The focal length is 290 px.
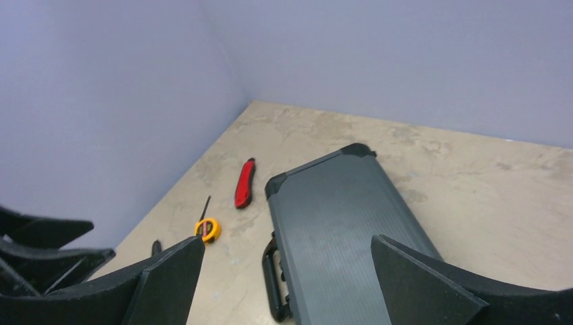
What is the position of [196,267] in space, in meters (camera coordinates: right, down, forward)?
(-0.043, 0.046, 0.132)

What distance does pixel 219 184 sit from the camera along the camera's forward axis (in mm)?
746

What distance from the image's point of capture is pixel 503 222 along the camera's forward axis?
466 mm

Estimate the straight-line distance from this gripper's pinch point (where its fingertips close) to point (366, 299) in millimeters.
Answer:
272

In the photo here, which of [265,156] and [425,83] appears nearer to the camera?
[425,83]

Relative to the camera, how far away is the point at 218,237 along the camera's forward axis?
635mm

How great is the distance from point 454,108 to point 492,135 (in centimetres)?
9.0

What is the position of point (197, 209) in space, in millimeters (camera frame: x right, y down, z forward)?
(-229, 105, 711)

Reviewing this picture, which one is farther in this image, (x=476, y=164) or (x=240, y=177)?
(x=240, y=177)

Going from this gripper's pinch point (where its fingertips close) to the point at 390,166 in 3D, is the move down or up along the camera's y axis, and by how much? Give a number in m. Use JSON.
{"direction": "up", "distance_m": 0.036}

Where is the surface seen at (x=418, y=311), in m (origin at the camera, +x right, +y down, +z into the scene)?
(0.041, 0.046, 0.093)

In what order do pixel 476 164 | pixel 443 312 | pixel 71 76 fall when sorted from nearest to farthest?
pixel 443 312 → pixel 476 164 → pixel 71 76

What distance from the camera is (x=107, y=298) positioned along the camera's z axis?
0.068 meters

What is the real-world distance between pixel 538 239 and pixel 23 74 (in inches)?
35.88

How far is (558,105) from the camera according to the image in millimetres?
475

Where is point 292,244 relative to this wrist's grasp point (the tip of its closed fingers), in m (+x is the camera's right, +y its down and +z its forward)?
(0.003, 0.084, 0.306)

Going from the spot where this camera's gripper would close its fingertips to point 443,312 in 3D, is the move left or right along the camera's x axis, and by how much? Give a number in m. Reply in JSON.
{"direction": "right", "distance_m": 0.043}

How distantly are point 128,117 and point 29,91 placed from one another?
0.184m

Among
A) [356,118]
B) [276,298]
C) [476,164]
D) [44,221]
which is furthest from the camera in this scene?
[356,118]

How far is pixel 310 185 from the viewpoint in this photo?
0.517 metres

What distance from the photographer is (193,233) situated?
0.665 meters

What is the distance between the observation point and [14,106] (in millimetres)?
534

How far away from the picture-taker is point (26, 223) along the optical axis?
1.201 feet

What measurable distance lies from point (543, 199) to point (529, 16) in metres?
0.281

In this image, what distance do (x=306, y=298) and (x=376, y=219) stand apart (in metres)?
0.150

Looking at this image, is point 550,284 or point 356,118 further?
point 356,118

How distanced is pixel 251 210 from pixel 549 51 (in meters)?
0.587
